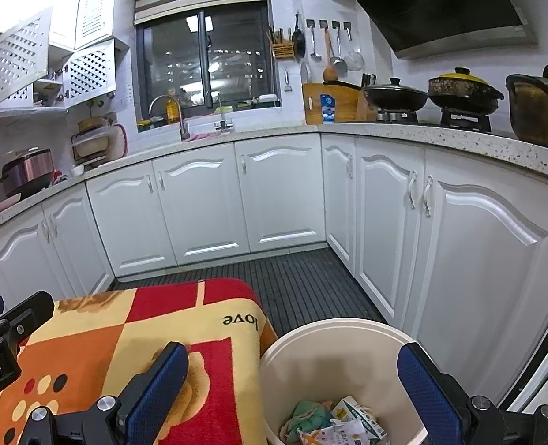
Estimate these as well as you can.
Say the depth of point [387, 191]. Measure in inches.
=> Approximately 32.7 inches.
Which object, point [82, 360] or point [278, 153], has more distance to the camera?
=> Point [278, 153].
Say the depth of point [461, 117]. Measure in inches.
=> Approximately 28.7 inches.
